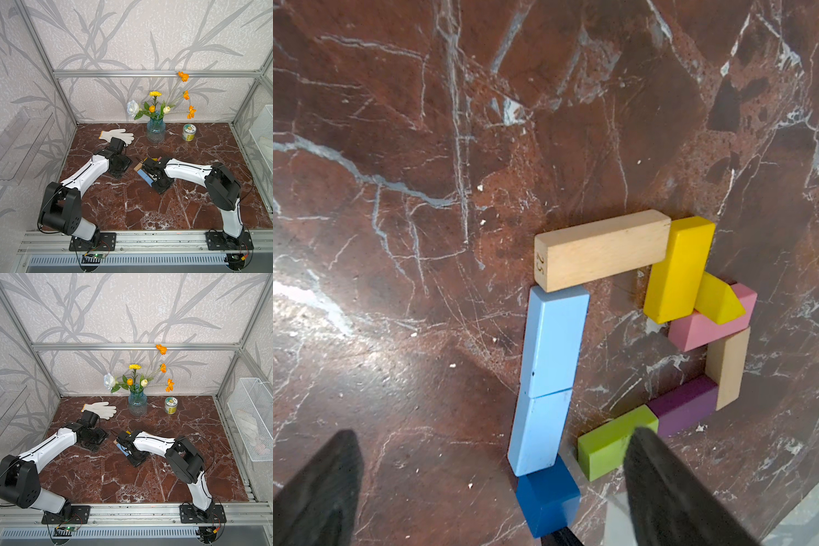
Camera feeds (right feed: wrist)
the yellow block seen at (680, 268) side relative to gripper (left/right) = right
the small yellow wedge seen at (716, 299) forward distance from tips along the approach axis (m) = 0.124
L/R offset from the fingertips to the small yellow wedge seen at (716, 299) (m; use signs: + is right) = 0.136
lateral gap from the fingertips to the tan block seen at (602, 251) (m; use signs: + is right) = 0.055
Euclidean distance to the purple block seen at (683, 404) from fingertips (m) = 0.247
